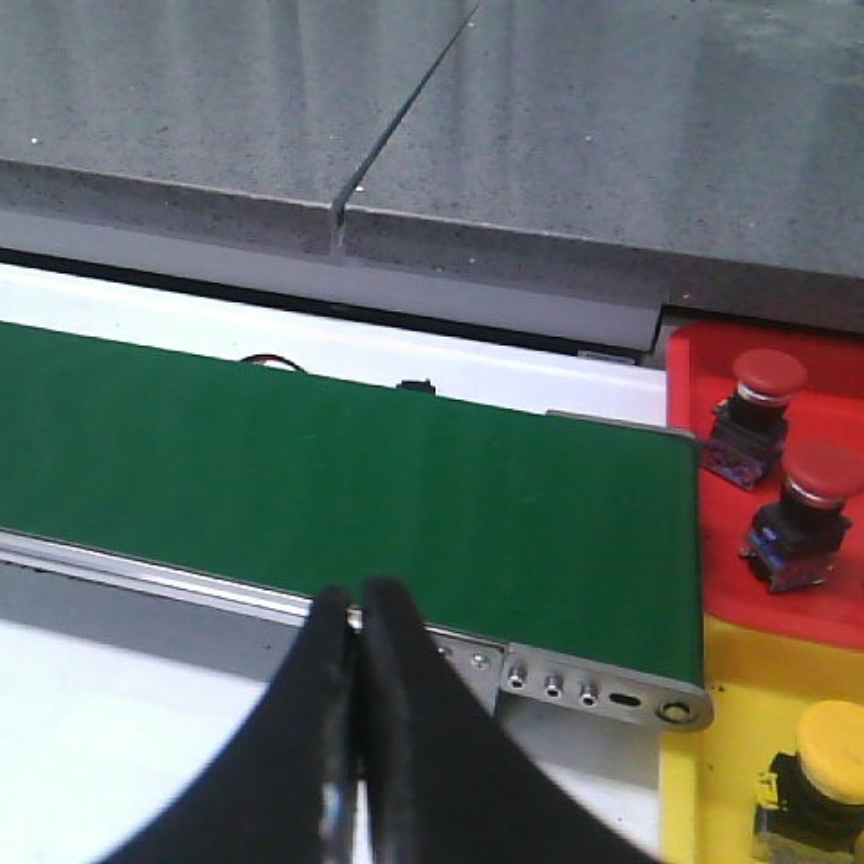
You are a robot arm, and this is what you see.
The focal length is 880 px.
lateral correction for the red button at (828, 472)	right
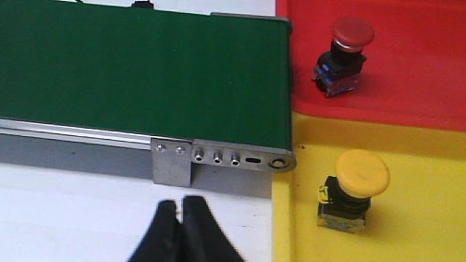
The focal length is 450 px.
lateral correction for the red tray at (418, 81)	right
